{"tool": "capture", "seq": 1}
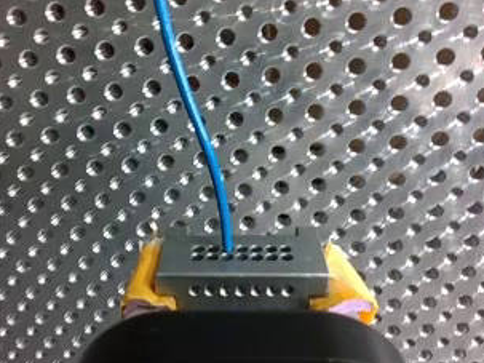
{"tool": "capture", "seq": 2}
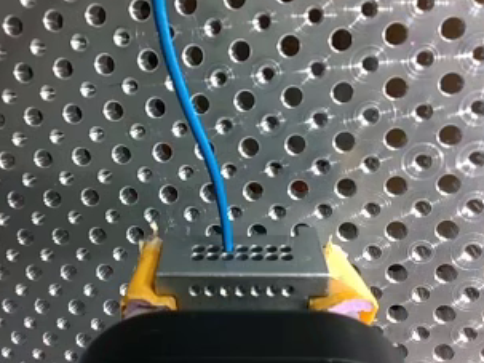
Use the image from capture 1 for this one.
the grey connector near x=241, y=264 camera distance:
0.115 m
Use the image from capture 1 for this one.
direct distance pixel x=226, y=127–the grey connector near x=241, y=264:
0.142 m
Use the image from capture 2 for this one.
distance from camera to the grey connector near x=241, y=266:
0.113 m
